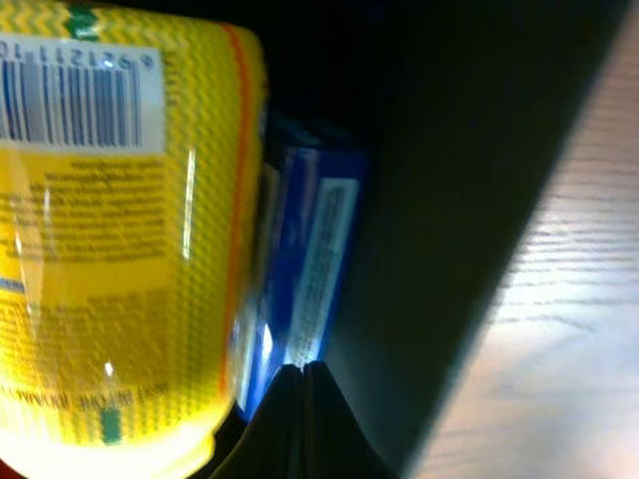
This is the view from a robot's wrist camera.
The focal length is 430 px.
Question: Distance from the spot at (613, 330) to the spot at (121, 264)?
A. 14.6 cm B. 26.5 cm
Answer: B

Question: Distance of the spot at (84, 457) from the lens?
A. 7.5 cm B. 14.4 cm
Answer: A

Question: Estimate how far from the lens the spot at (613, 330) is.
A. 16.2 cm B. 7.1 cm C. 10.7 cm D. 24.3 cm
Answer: D

